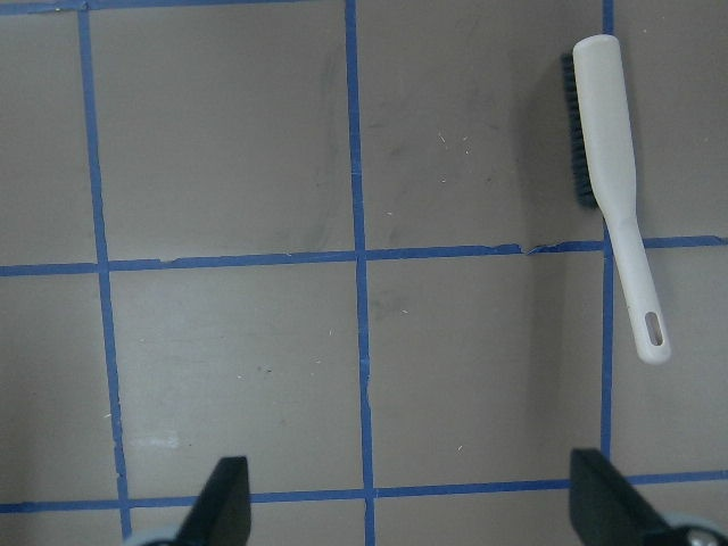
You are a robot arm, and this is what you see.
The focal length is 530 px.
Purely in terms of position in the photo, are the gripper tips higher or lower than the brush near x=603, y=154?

lower

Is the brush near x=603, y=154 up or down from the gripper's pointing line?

up

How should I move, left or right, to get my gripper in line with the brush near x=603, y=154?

right

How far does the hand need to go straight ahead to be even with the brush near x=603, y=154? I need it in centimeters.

30 cm

